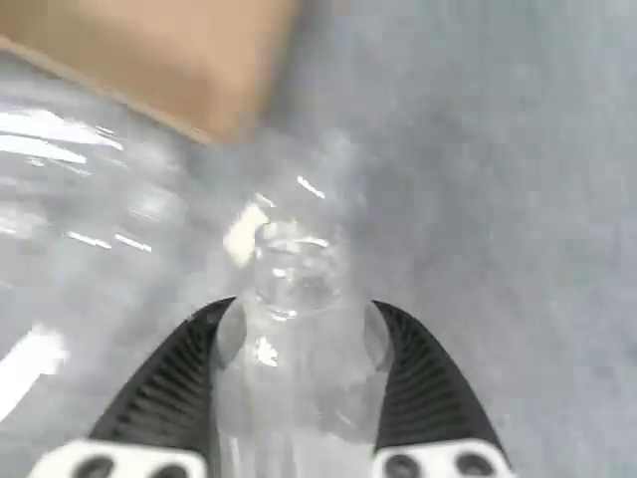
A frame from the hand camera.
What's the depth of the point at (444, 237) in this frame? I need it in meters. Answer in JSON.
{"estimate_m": 0.23}
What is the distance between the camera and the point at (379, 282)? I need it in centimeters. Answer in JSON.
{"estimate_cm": 22}
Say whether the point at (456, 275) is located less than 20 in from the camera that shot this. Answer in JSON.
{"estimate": true}
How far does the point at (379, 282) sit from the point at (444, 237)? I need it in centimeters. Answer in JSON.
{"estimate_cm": 4}
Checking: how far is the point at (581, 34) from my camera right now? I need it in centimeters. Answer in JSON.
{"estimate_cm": 23}
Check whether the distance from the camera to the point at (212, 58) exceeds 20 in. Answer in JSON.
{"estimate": false}
